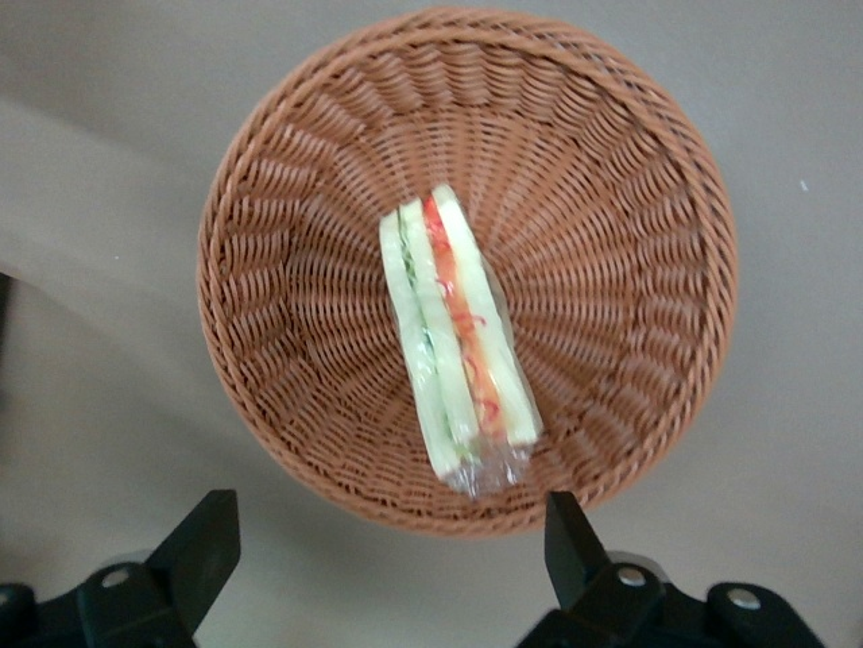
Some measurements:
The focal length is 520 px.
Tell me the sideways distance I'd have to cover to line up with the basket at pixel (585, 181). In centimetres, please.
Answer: Right: 9.9 centimetres
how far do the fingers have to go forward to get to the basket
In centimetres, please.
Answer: 15.5 centimetres
